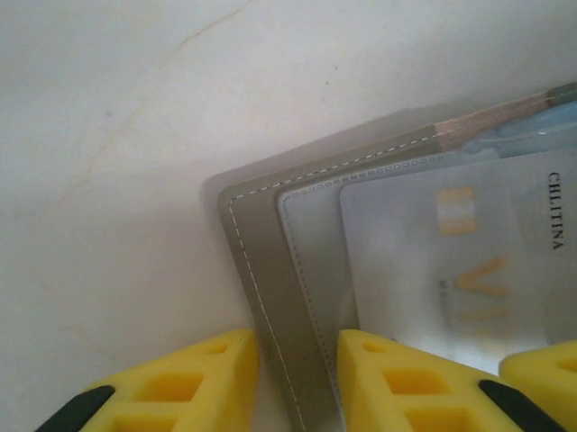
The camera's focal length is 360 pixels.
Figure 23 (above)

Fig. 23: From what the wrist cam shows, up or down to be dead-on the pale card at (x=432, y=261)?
Looks like up.
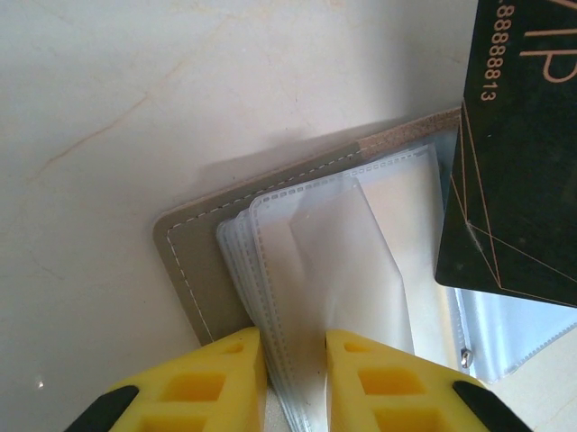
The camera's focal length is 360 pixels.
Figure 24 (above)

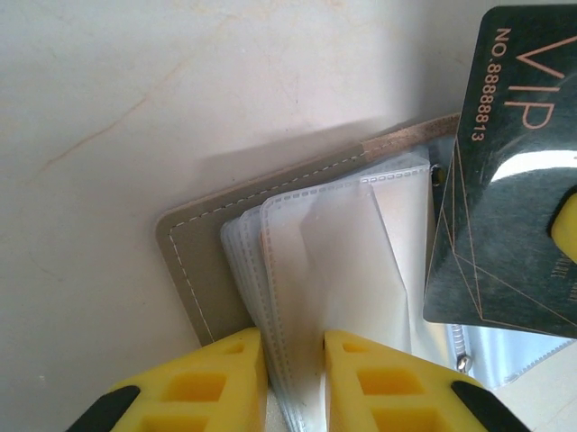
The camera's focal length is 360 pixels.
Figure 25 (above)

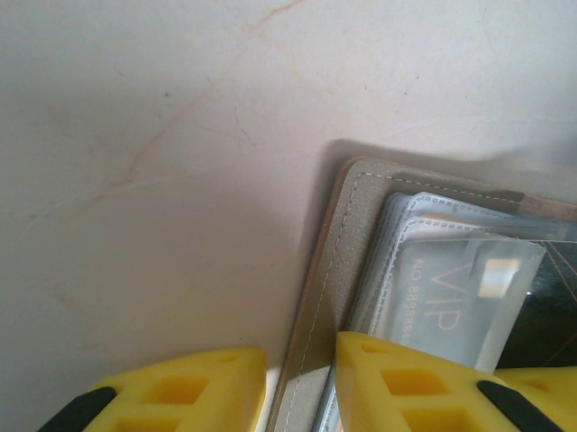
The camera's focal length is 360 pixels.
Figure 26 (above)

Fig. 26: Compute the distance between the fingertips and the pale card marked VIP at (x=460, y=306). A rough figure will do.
roughly 0.05 meters
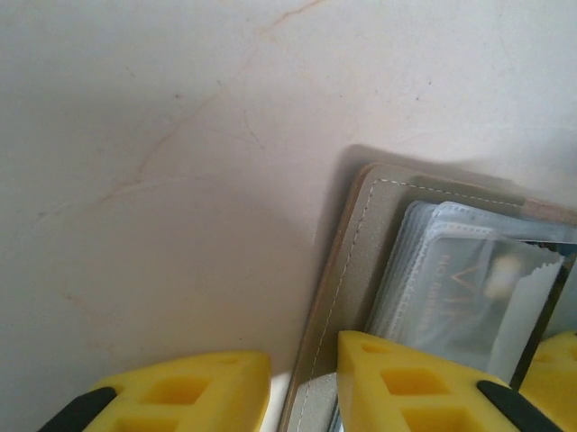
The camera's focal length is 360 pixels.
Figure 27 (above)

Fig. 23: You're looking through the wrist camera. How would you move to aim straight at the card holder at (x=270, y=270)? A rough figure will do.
Shift it 0.01 meters to the left and 0.02 meters up.
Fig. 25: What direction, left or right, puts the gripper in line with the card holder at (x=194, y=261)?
Confirmed: left.
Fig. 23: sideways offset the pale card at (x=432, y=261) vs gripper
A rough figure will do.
Roughly 0.04 meters to the right for the pale card at (x=432, y=261).
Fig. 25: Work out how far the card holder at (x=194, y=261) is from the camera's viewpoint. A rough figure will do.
0.09 meters or so.
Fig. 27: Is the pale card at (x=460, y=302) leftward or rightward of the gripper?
Should be right.
